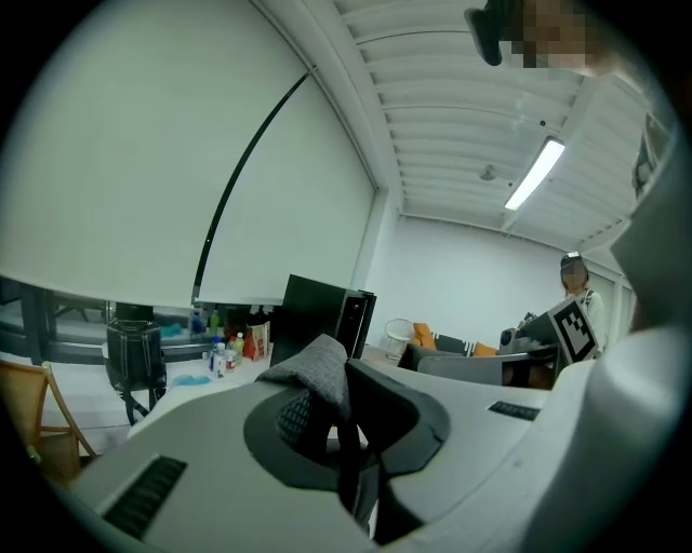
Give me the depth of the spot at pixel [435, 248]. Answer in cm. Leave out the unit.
271.5
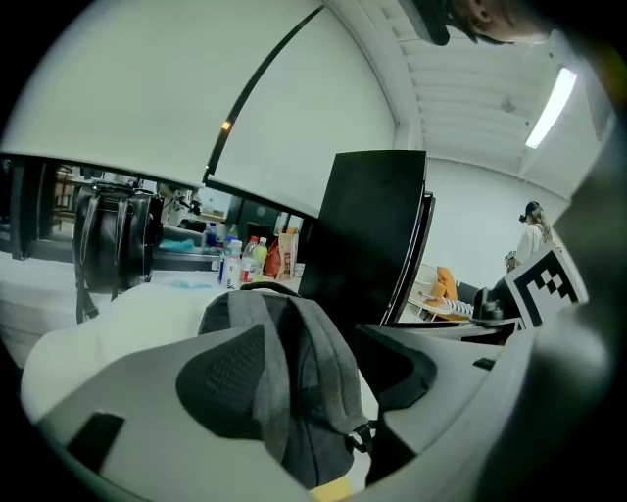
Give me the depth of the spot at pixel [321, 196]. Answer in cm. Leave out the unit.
91.1
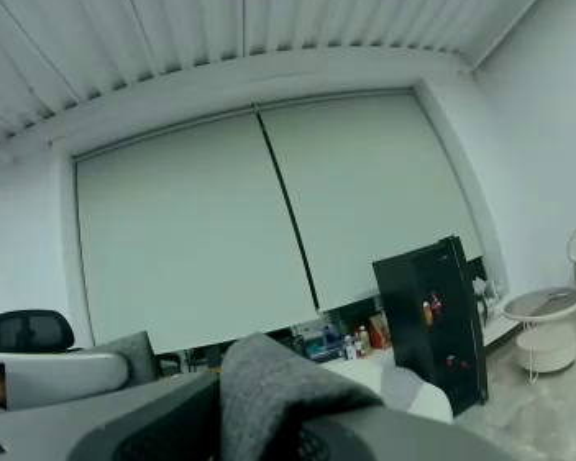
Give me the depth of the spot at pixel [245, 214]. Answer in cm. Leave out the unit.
183.1
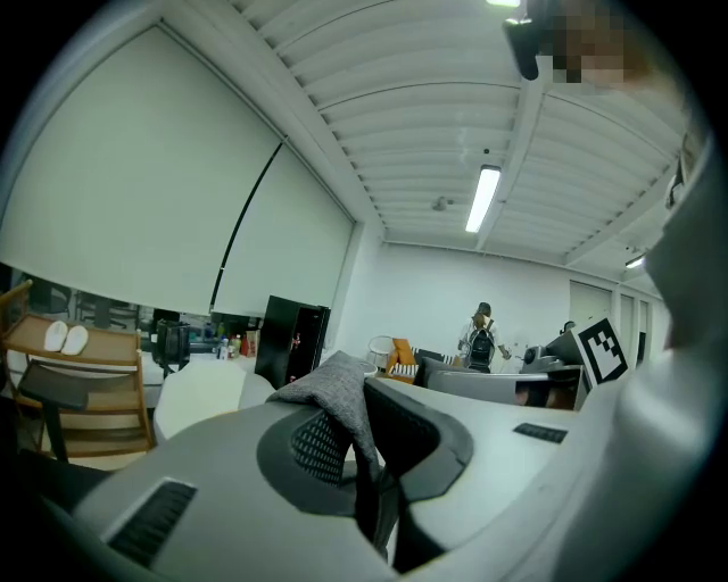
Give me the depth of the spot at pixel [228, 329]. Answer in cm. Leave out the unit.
152.6
